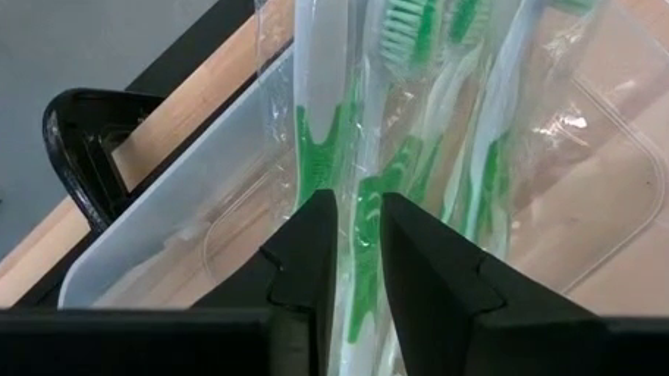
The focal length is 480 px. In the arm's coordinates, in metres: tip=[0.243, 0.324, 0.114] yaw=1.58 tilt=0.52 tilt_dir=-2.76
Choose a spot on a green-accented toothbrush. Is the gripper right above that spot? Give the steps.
Green-accented toothbrush: pixel (320, 38)
Going straight down, the gripper lands at: (372, 217)
Offset right in the image ≈ -0.009 m
Offset up in the image ≈ 0.045 m
Image right, in the arm's axes = (cos(yaw), sin(yaw)) = (cos(1.58), sin(1.58)) = (-0.009, 1.000)
Image up, in the arm's axes = (-sin(yaw), cos(yaw)) = (-1.000, -0.009)
Move = offset right × image right + offset up × image up = -0.009 × (-0.009, 1.000) + 0.045 × (-1.000, -0.009) = (-0.045, -0.009) m
Target = tip + move = (0.243, 0.324) + (-0.045, -0.009) = (0.198, 0.315) m
Distance to move = √((-0.045)² + (-0.009)²) = 0.046 m
Lined up (within 0.02 m)? 0.046 ≥ 0.02, so no
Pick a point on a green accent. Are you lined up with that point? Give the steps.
Green accent: pixel (320, 154)
Going straight down, the gripper lands at: (372, 217)
Offset right in the image ≈ -0.013 m
Offset up in the image ≈ 0.018 m
Image right, in the arm's axes = (cos(yaw), sin(yaw)) = (cos(1.58), sin(1.58)) = (-0.009, 1.000)
Image up, in the arm's axes = (-sin(yaw), cos(yaw)) = (-1.000, -0.009)
Move = offset right × image right + offset up × image up = -0.013 × (-0.009, 1.000) + 0.018 × (-1.000, -0.009) = (-0.018, -0.013) m
Target = tip + move = (0.243, 0.324) + (-0.018, -0.013) = (0.225, 0.311) m
Distance to move = √((-0.018)² + (-0.013)²) = 0.022 m
Lined up (within 0.02 m)? 0.022 ≥ 0.02, so no
